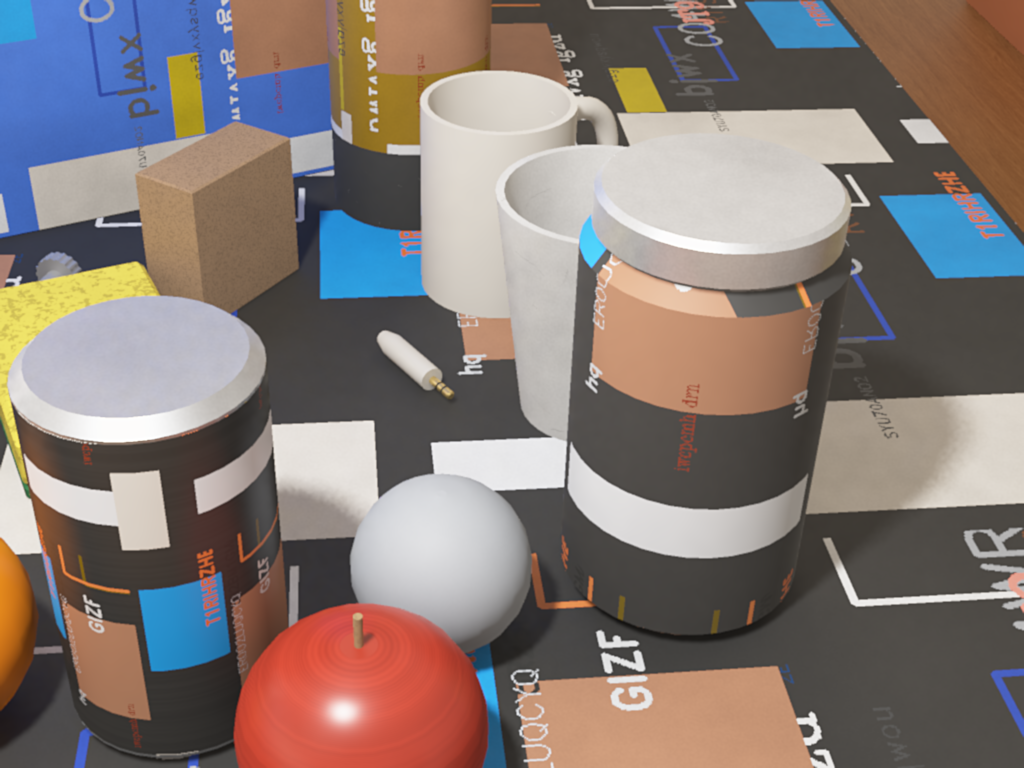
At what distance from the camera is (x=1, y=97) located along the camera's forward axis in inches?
24.99

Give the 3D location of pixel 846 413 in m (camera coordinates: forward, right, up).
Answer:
(0.573, 0.133, -0.012)

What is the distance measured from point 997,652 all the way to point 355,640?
0.22m

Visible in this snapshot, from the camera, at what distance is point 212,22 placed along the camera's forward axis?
66.4cm

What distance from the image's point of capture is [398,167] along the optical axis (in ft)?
2.19

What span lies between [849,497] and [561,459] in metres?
0.11

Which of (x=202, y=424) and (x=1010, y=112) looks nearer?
(x=202, y=424)

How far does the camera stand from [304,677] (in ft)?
1.20

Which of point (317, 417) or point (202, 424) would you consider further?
point (317, 417)

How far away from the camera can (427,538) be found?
1.391 ft

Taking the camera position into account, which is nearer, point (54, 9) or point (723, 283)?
point (723, 283)

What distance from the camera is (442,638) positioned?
1.266ft

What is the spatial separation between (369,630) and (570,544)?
112 millimetres

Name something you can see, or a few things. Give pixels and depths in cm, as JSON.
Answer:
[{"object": "jar", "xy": [700, 377], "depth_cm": 40.3}, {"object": "mug", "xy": [476, 169], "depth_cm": 58.5}]

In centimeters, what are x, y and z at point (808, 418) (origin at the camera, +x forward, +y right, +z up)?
(42.7, 8.8, -1.0)

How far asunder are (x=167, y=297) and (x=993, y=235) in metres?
0.45

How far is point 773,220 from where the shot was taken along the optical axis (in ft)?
1.30

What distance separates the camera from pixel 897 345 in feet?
2.02
